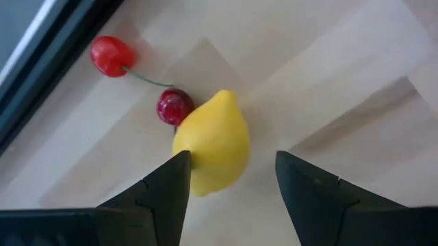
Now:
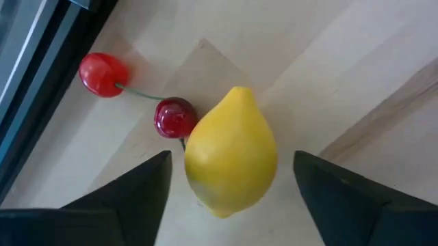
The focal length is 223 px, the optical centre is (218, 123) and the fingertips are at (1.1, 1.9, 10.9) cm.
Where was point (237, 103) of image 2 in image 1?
[222, 105]
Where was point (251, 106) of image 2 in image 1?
[233, 109]
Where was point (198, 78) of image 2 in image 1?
[197, 71]
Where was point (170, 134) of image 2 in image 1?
[169, 121]
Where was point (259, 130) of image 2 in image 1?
[238, 131]
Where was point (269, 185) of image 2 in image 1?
[241, 173]
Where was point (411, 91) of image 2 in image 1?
[373, 105]
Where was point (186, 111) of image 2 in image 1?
[185, 102]
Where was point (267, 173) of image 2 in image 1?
[240, 164]
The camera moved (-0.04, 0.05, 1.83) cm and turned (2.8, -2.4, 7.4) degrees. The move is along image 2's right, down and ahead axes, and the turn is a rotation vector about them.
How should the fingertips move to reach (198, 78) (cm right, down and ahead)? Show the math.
In image 1: (197, 71)
Lens distortion: small
Corrected for the turn = (197, 71) rotated by (-2.8, 2.4, -7.4) degrees = (201, 85)
Disparity in y = 85 - 78 = 7 px, too small to triangulate
Depth: about 12.4 cm
Right of the camera = (x - centre x) * depth / focal length = (198 - 218) * 12.4 / 223 = -1.1 cm
Down from the camera = (y - centre y) * depth / focal length = (78 - 123) * 12.4 / 223 = -2.5 cm
Offset = (right, down, depth) - fingertips = (-1.1, -2.5, 12.4) - (1.1, 1.9, 10.9) = (-2.2, -4.4, 1.5) cm
Would the fingertips close on that exact spot? no
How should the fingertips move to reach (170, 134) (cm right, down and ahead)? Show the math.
In image 1: (169, 121)
Lens distortion: small
Corrected for the turn = (169, 121) rotated by (-2.8, 2.4, -7.4) degrees = (179, 138)
Disparity in x = 179 - 170 = 9 px, too small to triangulate
Depth: about 11.9 cm
Right of the camera = (x - centre x) * depth / focal length = (170 - 218) * 11.9 / 223 = -2.6 cm
Down from the camera = (y - centre y) * depth / focal length = (134 - 123) * 11.9 / 223 = 0.6 cm
Offset = (right, down, depth) - fingertips = (-2.6, 0.6, 11.9) - (1.1, 1.9, 10.9) = (-3.7, -1.3, 1.0) cm
Would the fingertips close on that exact spot? maybe
